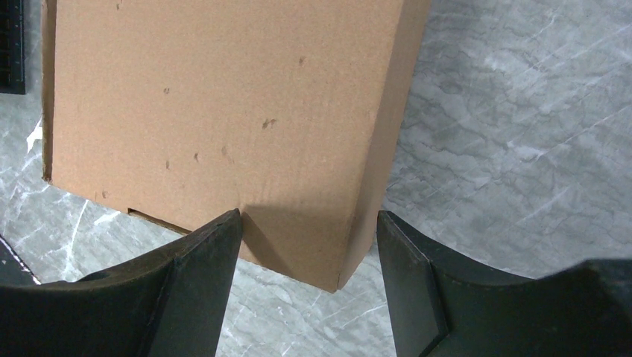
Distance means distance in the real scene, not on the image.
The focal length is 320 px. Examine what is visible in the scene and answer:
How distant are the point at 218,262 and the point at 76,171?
129mm

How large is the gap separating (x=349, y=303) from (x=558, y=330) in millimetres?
177

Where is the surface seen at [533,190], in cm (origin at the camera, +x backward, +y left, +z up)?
(-16.4, -10.8, -0.7)

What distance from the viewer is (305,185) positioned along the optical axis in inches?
5.34

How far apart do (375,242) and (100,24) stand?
18.9 cm

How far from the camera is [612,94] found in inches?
5.81

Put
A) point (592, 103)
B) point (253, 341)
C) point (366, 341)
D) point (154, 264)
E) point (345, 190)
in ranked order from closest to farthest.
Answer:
point (154, 264) < point (345, 190) < point (592, 103) < point (366, 341) < point (253, 341)

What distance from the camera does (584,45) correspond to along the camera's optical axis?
0.487ft

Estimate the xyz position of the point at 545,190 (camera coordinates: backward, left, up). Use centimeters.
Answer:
(-16.2, -11.3, -0.7)

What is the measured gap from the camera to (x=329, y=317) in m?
0.212

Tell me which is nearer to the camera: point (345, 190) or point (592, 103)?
point (345, 190)

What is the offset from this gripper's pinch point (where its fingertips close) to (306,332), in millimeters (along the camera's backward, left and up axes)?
(-70, 5, -87)

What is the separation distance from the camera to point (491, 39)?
0.160 metres

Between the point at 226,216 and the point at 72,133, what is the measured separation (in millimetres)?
119

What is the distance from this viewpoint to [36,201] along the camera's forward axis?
0.296 meters

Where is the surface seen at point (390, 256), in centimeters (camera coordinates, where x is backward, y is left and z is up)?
(-11.7, -2.5, -2.9)

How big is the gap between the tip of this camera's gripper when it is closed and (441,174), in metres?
0.079

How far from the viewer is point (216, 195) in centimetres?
15.2

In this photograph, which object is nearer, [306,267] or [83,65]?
[306,267]

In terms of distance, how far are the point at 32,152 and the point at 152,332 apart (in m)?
0.316

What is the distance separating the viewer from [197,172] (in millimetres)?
154

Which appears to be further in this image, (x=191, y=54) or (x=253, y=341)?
(x=253, y=341)

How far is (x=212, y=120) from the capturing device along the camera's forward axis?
0.484ft

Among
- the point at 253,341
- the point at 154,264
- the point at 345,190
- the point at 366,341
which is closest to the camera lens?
the point at 154,264

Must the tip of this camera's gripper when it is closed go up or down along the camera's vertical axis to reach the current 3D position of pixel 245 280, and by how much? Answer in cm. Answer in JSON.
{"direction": "down", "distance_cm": 5.5}

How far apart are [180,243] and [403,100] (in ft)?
0.406

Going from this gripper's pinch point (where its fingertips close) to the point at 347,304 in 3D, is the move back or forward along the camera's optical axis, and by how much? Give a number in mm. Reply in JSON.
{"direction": "forward", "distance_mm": 57}
